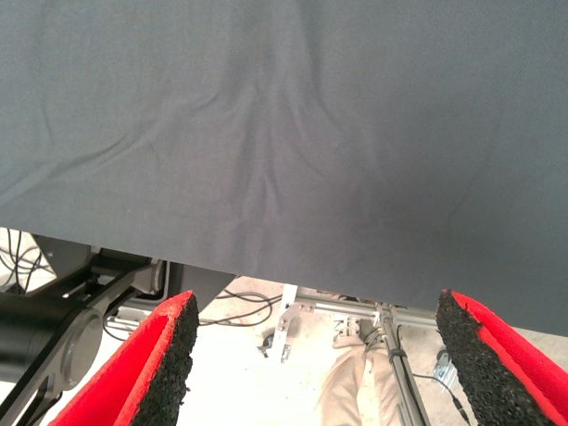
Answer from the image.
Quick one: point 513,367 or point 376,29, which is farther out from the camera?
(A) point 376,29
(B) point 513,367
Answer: (A)
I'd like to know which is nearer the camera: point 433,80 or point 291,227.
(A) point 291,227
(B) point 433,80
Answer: (B)
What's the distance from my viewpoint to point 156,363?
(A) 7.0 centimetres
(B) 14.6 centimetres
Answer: (A)
